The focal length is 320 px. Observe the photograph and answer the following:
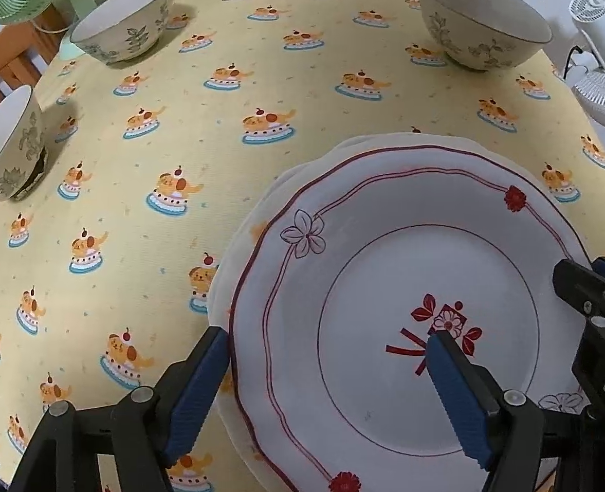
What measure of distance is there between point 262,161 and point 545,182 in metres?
0.211

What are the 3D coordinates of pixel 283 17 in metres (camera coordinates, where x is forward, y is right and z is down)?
(0.273, -0.025, -0.244)

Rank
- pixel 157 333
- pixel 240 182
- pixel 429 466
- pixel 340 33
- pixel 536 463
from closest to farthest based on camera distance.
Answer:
pixel 536 463 → pixel 429 466 → pixel 157 333 → pixel 240 182 → pixel 340 33

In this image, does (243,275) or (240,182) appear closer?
(243,275)

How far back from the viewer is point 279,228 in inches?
5.20

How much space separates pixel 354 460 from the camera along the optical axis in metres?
0.109

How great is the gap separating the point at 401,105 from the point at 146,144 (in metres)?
0.202

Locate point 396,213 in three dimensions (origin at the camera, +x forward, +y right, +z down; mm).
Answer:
(141, 43, -15)

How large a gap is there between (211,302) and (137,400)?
63mm

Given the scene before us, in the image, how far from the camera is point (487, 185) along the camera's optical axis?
0.440ft

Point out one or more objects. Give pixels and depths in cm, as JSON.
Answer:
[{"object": "yellow tablecloth", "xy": [272, 94], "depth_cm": 22.8}, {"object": "red-trimmed plate", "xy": [379, 299], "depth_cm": 14.0}]

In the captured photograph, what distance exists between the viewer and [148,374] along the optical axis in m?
0.164

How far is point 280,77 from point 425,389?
245 mm

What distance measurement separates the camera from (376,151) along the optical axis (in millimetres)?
140

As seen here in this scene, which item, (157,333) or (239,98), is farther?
(239,98)

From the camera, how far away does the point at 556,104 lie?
21.2 centimetres

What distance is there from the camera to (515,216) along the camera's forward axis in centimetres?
13.2

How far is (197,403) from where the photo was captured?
8.3 centimetres
